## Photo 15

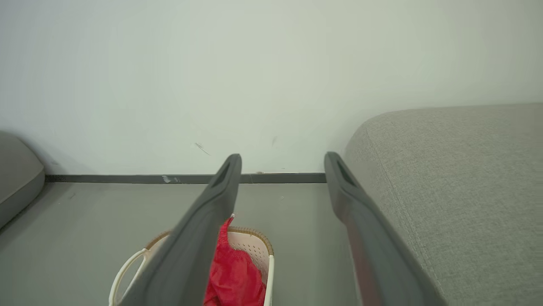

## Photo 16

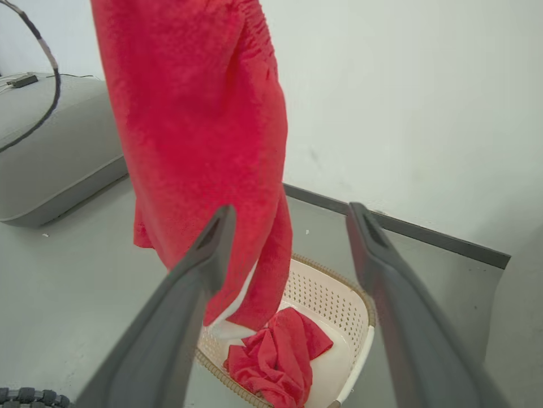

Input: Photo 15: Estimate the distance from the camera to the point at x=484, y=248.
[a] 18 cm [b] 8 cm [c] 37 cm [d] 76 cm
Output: a
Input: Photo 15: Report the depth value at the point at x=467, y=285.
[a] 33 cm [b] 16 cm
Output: b
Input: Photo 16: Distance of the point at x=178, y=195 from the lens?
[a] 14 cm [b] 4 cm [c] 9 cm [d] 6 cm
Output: a
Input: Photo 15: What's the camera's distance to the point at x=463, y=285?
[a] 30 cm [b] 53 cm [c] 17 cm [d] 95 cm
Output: c
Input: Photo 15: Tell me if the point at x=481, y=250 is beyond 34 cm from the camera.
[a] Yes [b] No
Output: b
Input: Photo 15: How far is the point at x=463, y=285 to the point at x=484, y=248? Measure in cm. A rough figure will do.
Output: 4 cm.
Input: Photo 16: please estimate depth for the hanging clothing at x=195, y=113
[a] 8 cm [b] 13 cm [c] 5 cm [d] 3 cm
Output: b
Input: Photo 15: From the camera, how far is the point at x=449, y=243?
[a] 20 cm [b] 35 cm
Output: a
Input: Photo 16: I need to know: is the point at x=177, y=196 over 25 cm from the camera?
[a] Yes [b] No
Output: b
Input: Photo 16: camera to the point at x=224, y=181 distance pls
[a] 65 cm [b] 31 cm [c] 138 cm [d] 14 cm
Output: d
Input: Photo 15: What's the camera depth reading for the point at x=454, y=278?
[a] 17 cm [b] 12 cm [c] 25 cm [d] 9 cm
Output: a
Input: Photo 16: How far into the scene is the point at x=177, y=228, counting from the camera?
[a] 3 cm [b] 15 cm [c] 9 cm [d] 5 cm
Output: b
